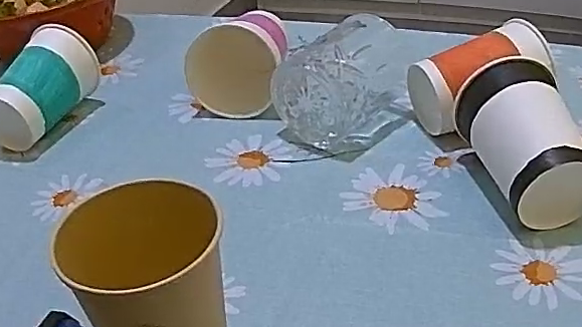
**Question:** Which direction should the tan paper cup at (x=154, y=290) be pushed, away from the camera or toward the camera, so it ends up the same distance from the lens as the teal cup at (x=38, y=86)?
(a) toward the camera
(b) away from the camera
**Answer:** b

**Question:** If this photo were turned upside down, which would then appear lower in it: the black-banded white cup at (x=529, y=136) or the pink-rimmed cup at (x=233, y=74)?
(a) the black-banded white cup
(b) the pink-rimmed cup
**Answer:** b

**Question:** Suppose a light puff of air blows the tan paper cup at (x=154, y=290) slightly toward the camera's right. Do the tan paper cup at (x=154, y=290) and the orange cup at (x=464, y=74) end up further apart or closer together?
(a) further apart
(b) closer together
**Answer:** b

**Question:** Panning a tight window horizontally from the orange cup at (x=464, y=74) toward the tan paper cup at (x=154, y=290): is that a pan to the right or left?
(a) left
(b) right
**Answer:** a

